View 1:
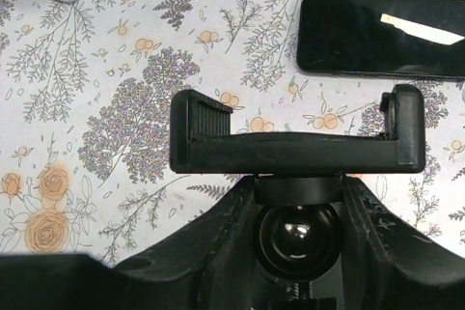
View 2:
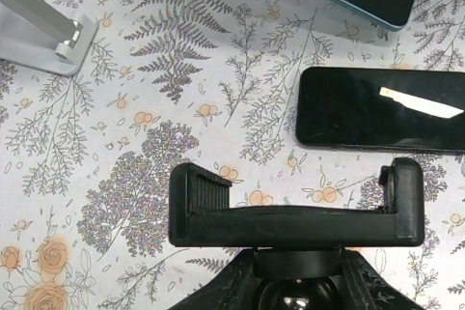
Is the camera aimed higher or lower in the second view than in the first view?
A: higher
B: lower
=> A
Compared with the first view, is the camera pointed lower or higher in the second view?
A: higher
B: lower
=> A
